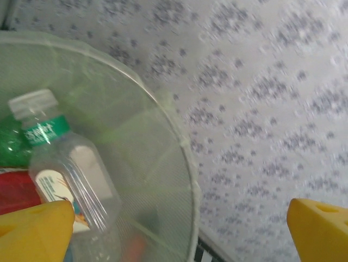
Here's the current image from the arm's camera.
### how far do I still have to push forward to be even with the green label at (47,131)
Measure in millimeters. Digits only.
121

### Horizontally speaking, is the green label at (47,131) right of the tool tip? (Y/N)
N

